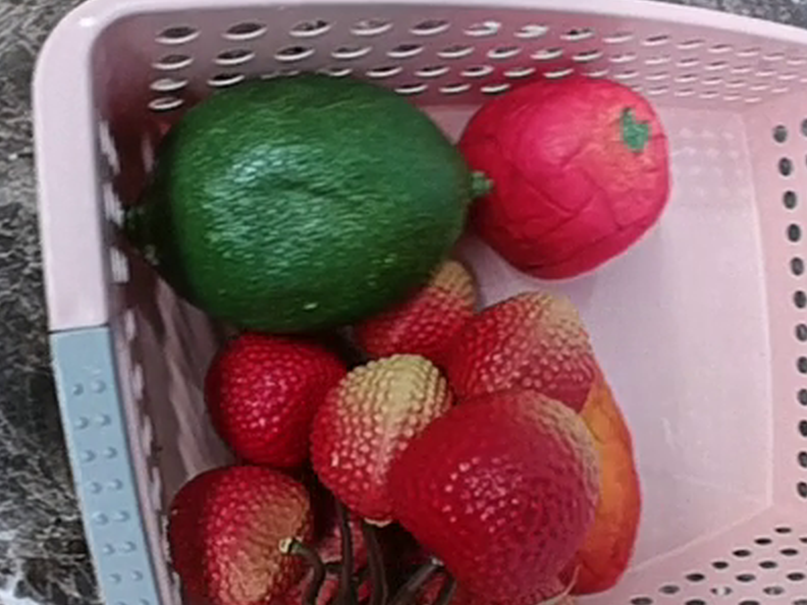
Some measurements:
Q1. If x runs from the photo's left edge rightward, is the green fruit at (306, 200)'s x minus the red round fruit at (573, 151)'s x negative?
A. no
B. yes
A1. B. yes

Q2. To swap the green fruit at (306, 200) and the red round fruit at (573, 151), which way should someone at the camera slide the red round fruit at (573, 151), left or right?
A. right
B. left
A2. B. left

